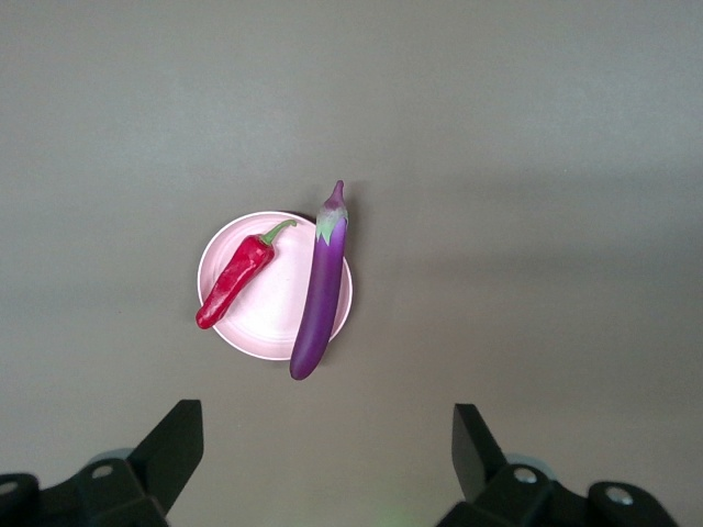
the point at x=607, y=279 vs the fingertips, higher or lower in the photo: higher
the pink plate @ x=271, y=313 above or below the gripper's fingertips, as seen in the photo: above
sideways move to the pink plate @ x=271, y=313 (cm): left by 10.2
